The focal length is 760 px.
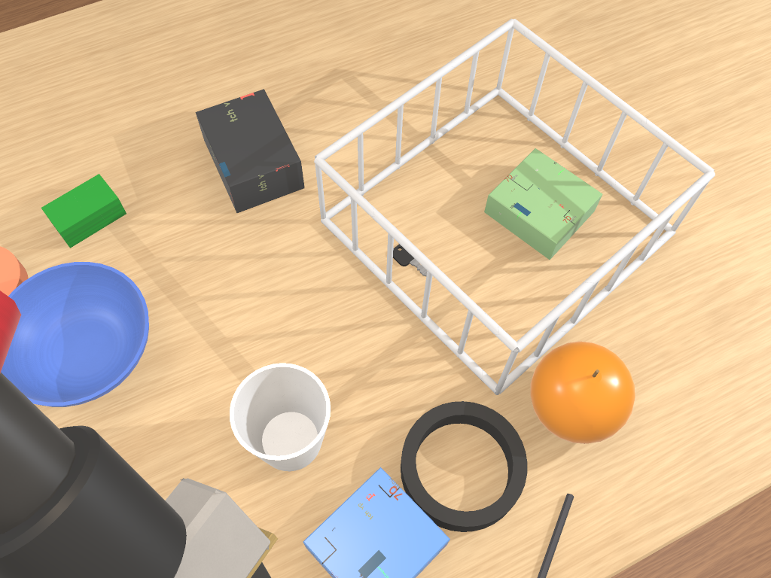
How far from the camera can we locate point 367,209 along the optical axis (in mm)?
611

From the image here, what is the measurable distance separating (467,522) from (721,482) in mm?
214

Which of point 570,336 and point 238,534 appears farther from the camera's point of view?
point 570,336

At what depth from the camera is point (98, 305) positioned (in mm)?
671

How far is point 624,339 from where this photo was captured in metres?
0.673

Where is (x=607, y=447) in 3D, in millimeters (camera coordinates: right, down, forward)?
(182, 130, 629)

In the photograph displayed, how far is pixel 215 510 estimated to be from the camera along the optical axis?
0.378 meters

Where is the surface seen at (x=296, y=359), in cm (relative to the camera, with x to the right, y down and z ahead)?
(-7.7, 6.1, 65.9)

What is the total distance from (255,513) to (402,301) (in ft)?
0.715

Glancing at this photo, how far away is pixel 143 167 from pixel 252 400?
29.3cm

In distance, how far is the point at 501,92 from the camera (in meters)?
0.788

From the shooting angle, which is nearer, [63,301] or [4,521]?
[4,521]

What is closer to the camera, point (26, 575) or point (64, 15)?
point (26, 575)

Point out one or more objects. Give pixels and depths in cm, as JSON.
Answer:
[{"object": "key", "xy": [407, 259], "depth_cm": 70.2}, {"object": "cup", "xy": [281, 415], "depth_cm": 63.2}]

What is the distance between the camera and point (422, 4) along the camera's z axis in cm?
85.3

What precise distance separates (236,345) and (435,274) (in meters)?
0.195

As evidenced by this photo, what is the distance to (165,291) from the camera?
68.7 cm

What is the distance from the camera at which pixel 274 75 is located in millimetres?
803
